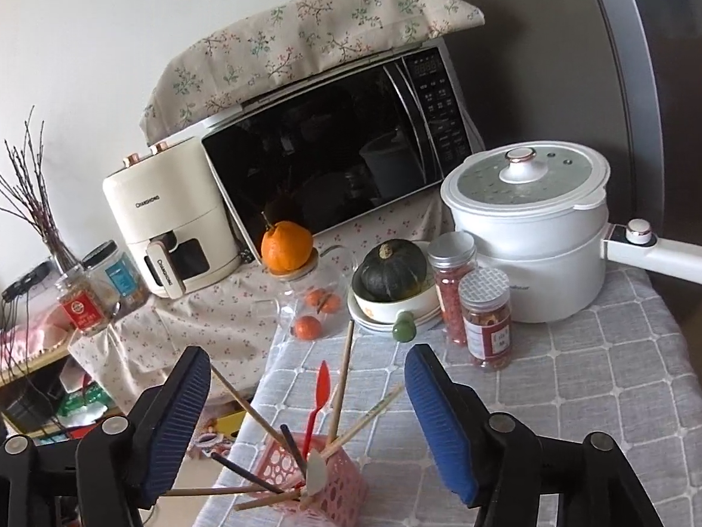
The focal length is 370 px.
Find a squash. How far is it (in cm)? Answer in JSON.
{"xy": [394, 271], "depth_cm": 49.8}
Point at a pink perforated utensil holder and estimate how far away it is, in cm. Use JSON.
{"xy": [335, 509], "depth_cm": 27.4}
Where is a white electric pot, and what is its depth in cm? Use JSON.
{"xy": [533, 210], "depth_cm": 32.7}
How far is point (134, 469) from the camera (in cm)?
6.6
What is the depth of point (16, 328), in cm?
82.0
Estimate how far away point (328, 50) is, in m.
0.515
